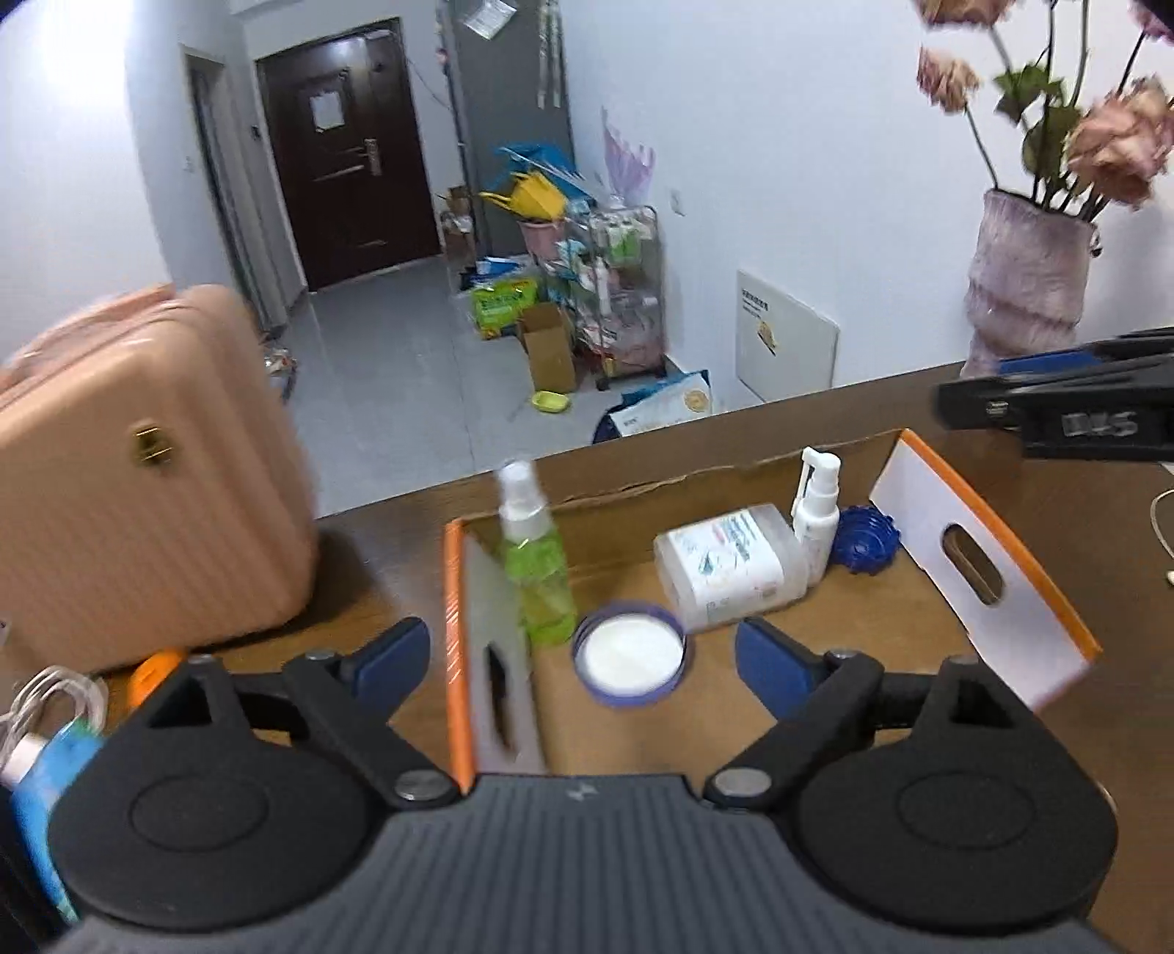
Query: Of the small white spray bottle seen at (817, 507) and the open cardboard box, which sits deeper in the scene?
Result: The open cardboard box.
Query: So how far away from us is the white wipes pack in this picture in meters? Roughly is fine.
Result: 0.31 m.
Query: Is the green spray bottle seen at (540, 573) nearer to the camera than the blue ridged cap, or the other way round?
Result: The green spray bottle.
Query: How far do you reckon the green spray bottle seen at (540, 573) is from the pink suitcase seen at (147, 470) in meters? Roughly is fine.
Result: 0.24 m.
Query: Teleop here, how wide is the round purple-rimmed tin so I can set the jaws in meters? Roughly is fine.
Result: 0.07 m.
